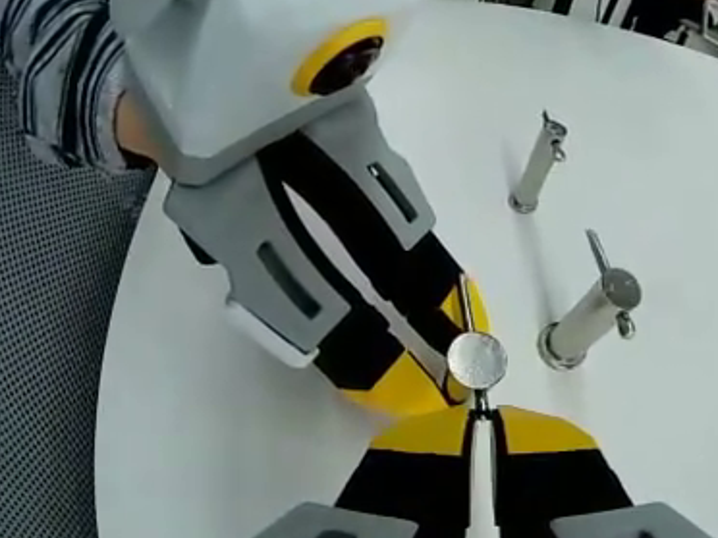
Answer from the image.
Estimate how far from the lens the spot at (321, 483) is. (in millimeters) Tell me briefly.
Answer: The range from the camera to the spot at (321, 483) is 161mm.
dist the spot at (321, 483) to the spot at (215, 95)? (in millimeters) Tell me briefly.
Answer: The distance separating the spot at (321, 483) and the spot at (215, 95) is roughly 152mm.
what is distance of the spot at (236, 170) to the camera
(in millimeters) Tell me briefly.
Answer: The spot at (236, 170) lies at roughly 115mm from the camera.
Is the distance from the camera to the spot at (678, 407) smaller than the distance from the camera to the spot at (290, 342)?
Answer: Nope
